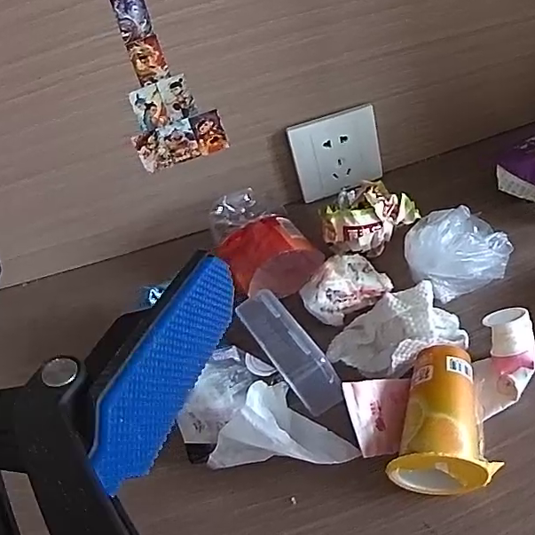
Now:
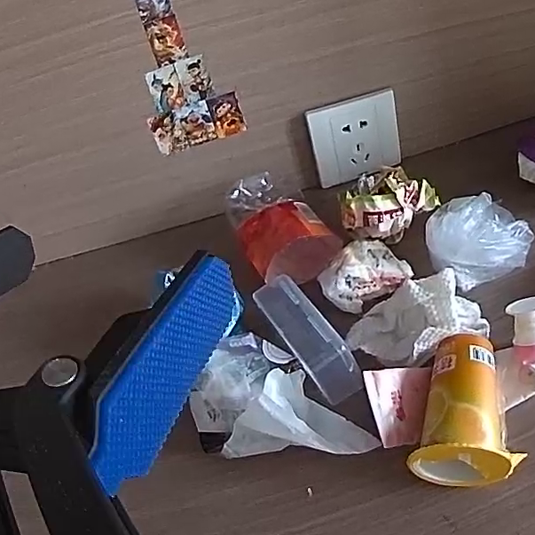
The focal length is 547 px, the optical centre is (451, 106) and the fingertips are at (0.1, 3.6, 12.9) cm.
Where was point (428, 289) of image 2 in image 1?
[406, 302]
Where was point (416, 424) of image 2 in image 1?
[395, 434]
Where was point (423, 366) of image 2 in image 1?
[402, 378]
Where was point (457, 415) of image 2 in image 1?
[434, 425]
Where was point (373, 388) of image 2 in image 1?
[353, 399]
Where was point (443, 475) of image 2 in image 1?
[421, 483]
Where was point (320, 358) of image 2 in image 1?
[301, 370]
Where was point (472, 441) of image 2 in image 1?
[449, 450]
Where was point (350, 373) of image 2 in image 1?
[331, 384]
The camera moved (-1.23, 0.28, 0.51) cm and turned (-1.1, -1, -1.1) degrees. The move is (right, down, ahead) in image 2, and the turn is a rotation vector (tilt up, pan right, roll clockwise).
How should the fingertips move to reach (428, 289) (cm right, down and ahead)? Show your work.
Match in image 1: (406, 302)
Lens distortion: too large to triangulate
Estimated depth ≈ 34.9 cm
Right of the camera ≈ -1.5 cm
Down from the camera ≈ 12.2 cm
Offset = (right, down, depth) - fingertips = (-1.5, 12.2, 34.9) - (0.1, 3.6, 12.9) = (-1.6, 8.6, 22.0) cm
Between the fingers? no
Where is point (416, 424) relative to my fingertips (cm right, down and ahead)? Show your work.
Match in image 1: (395, 434)
Lens distortion: too large to triangulate
Estimated depth ≈ 28.1 cm
Right of the camera ≈ -2.0 cm
Down from the camera ≈ 18.7 cm
Offset = (right, down, depth) - fingertips = (-2.0, 18.7, 28.1) - (0.1, 3.6, 12.9) = (-2.1, 15.1, 15.2) cm
Between the fingers? no
